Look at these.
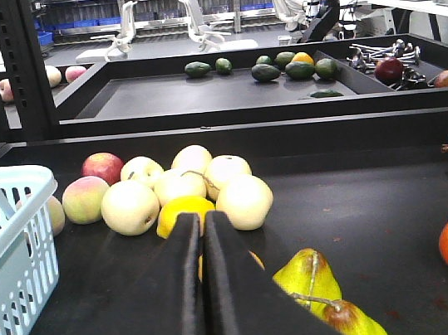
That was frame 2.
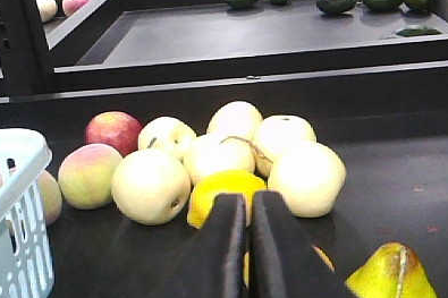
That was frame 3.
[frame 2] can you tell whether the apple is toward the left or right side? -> left
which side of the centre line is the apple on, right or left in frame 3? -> left
